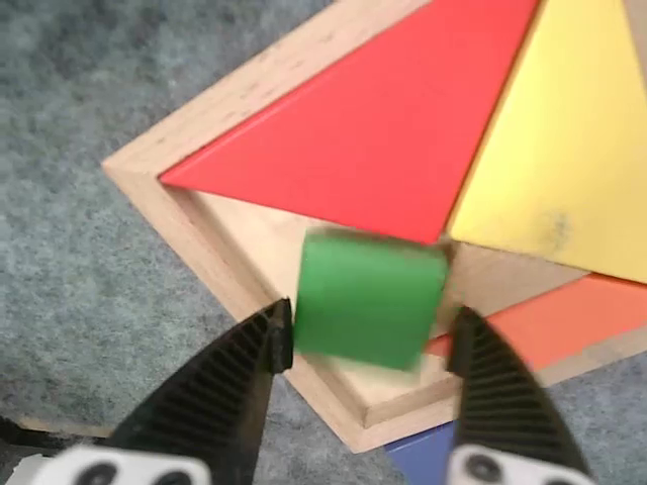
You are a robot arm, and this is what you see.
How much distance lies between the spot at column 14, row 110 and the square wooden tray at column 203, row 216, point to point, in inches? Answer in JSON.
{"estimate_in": 2.1}
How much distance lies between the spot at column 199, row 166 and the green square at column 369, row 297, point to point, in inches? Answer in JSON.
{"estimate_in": 2.1}
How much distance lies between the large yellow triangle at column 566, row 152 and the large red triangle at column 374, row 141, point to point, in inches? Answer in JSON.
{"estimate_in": 1.7}
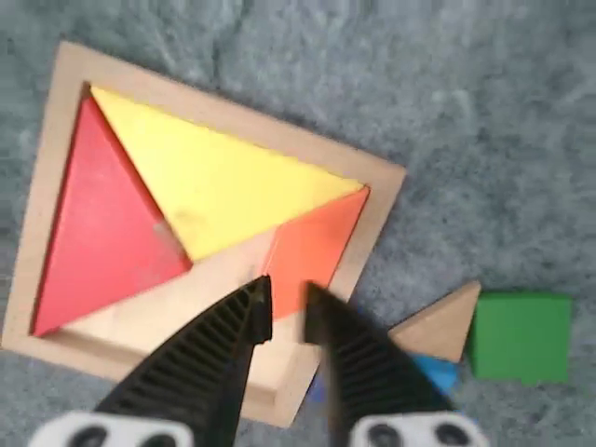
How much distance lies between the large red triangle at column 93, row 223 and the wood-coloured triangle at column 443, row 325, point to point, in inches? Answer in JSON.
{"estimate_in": 5.5}
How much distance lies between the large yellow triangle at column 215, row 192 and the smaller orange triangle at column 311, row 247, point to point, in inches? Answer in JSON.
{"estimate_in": 1.6}
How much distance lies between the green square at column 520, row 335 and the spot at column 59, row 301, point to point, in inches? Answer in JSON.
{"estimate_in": 7.1}
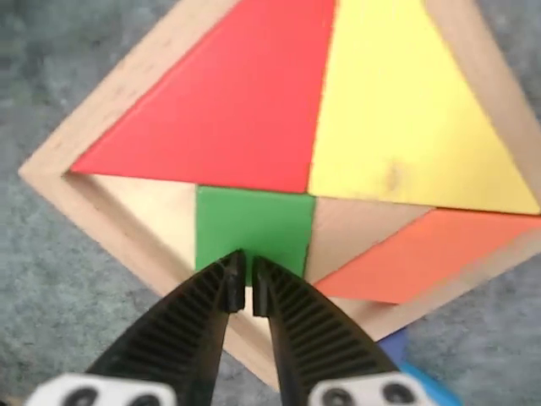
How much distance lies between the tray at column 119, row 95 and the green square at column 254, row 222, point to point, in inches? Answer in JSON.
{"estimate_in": 2.0}
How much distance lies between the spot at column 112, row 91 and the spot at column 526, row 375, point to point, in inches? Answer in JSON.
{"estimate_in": 7.3}
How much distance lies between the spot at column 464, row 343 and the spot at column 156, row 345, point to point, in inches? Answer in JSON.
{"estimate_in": 4.8}
